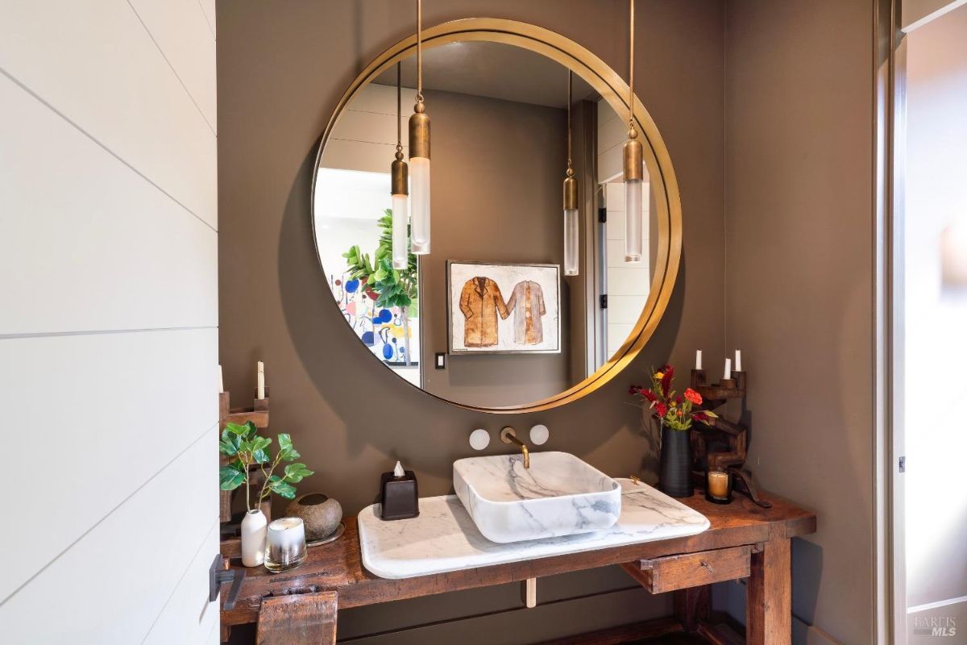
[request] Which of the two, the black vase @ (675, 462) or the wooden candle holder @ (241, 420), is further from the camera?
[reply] the black vase
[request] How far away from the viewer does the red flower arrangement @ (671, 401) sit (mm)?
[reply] approximately 1600 millimeters
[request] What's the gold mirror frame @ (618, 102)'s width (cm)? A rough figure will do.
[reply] approximately 102 centimeters
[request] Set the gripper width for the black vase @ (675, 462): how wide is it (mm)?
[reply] approximately 83 millimeters
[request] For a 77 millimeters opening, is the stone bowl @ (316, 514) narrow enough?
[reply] no
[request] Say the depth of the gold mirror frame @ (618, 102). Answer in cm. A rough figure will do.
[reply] approximately 166 centimeters
